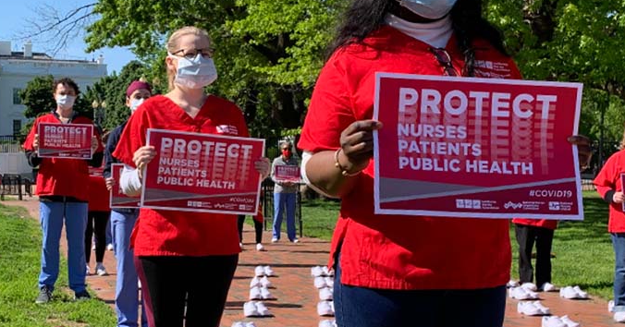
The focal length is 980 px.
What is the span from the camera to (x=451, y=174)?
289cm

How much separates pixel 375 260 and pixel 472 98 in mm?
573

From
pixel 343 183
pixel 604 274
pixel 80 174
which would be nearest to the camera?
pixel 343 183

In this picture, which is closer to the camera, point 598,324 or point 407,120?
point 407,120

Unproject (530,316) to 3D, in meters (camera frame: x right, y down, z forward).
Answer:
(2.20, 1.55, 9.97)

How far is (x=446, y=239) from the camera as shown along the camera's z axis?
9.04 ft

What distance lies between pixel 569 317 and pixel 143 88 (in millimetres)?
5144

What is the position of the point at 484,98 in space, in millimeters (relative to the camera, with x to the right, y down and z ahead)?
(510, -193, 2908)

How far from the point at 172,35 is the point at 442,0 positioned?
2.72 metres

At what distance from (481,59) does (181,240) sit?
2138mm

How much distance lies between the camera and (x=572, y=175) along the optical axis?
9.85ft

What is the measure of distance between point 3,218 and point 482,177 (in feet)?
75.5

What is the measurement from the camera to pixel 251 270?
1384 centimetres

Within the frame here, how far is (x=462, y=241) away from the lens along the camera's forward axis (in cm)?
277

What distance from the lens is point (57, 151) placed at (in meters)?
9.00

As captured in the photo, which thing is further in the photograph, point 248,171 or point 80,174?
point 80,174

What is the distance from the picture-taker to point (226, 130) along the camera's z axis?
16.8 feet

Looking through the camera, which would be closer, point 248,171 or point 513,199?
point 513,199

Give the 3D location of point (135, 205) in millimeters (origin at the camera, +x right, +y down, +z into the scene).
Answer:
(-1107, 263, 6091)

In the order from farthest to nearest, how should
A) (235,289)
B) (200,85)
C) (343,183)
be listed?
1. (235,289)
2. (200,85)
3. (343,183)

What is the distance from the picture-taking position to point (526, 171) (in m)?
2.97

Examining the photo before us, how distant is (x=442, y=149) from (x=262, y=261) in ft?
39.8

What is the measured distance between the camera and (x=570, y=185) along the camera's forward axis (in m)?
2.99
